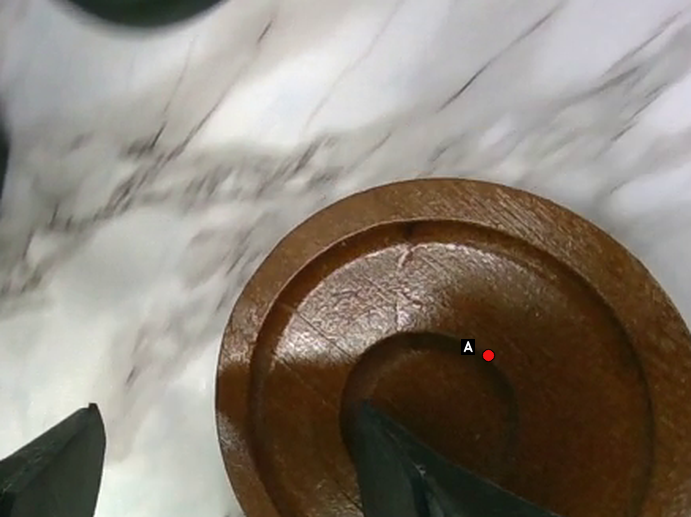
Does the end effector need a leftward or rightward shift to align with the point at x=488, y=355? right
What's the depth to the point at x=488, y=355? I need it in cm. 13.4
